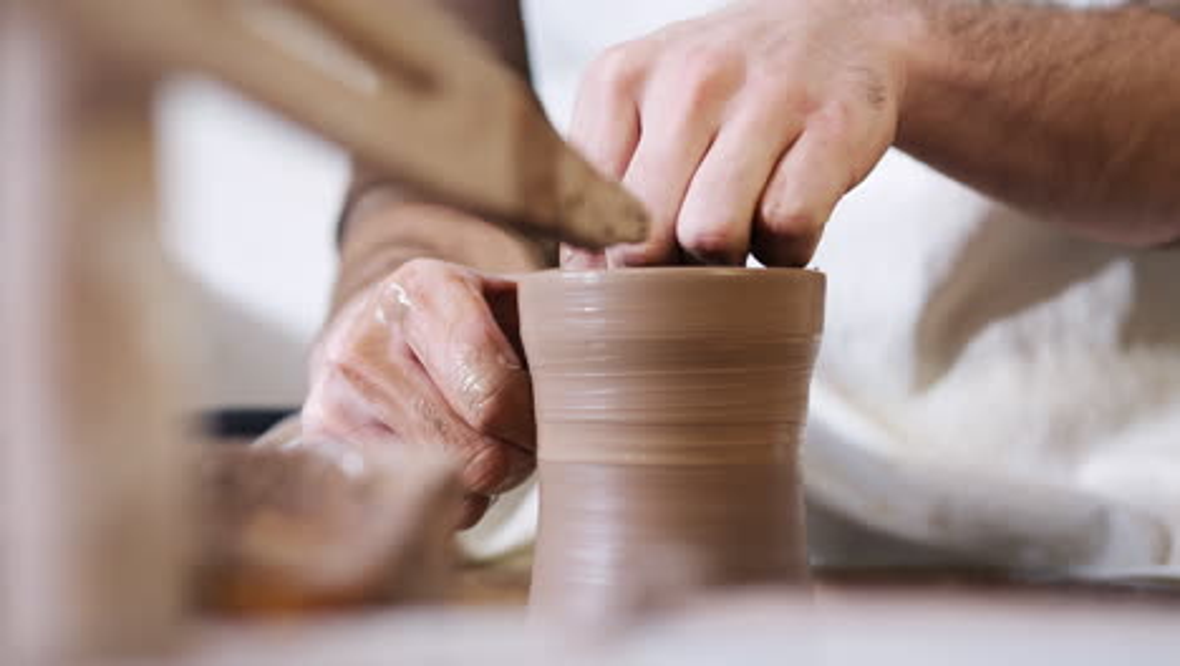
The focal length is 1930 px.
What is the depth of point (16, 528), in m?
0.37
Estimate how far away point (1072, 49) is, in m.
0.87
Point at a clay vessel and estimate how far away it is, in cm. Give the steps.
Location: (666, 432)
Edges: (621, 621), (704, 268)
Apparent size = √((704 − 621)² + (621 − 268)²) = 363 px
Physical size ≈ 11.8 cm
Distance from the camera = focal length × physical size / apparent size = 1930 × 11.8 / 363 = 62.7 cm
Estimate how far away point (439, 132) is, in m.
0.42
